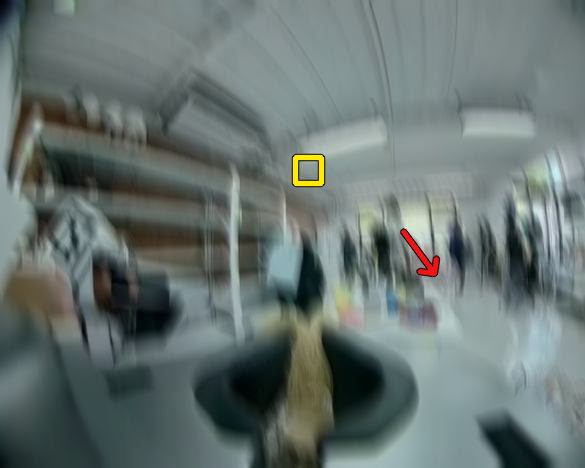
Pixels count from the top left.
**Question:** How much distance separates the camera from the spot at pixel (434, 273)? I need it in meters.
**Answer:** Approximately 1.79 m

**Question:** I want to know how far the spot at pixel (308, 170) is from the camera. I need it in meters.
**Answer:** Approximately 3.72 m

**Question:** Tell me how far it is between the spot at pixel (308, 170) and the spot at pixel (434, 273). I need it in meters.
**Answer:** Approximately 3.24 m

